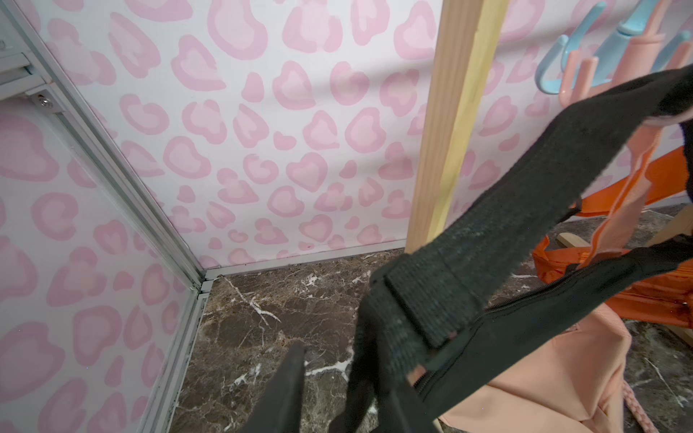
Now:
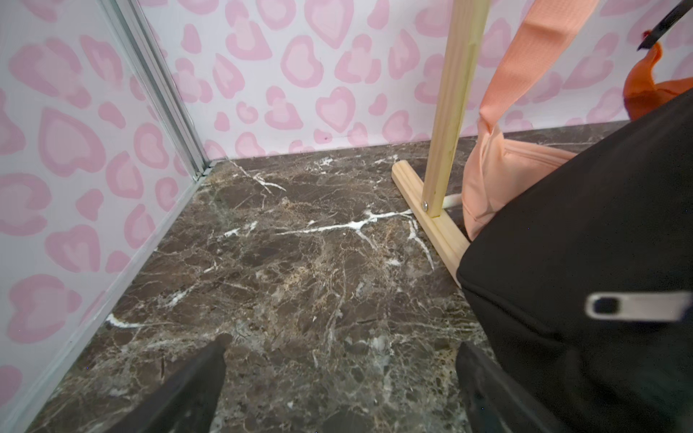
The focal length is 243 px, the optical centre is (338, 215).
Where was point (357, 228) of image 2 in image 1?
[343, 370]
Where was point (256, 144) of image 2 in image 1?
[246, 255]
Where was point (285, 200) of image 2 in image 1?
[281, 335]
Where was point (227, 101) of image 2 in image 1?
[220, 230]
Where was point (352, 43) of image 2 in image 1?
[328, 187]
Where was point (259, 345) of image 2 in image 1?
out of view
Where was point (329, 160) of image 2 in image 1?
[314, 278]
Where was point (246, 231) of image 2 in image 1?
[253, 377]
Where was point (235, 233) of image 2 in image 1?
[243, 380]
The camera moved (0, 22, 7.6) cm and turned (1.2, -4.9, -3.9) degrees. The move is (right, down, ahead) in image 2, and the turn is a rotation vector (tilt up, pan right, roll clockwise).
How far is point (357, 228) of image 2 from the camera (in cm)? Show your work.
In image 1: (343, 370)
Lens distortion: small, but non-square pixels can throw off triangulation
Depth ≈ 29.5 cm
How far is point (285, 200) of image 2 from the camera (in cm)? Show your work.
In image 1: (281, 335)
Lens distortion: small, but non-square pixels can throw off triangulation
Depth ≈ 35.2 cm
